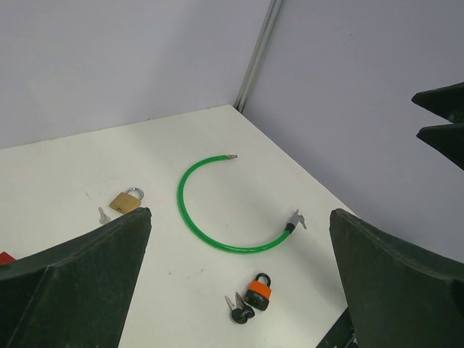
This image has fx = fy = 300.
- What's the distance from my viewpoint to the key at column 238, row 317? Answer in centimetres. Reply in plain English.
- The distance between the lens and the key at column 238, row 317 is 52 cm.
- Give me the side offset to the key at column 238, row 317, measured from the fingertips. Answer in centimetres. Reply in plain English.
- The horizontal offset in the image from the tool tip to the key at column 238, row 317 is 1 cm to the left.
- Current distance from fingertips to the padlock at column 258, row 294? Answer in centimetres. Reply in plain English.
- The padlock at column 258, row 294 lies roughly 45 cm from the fingertips.
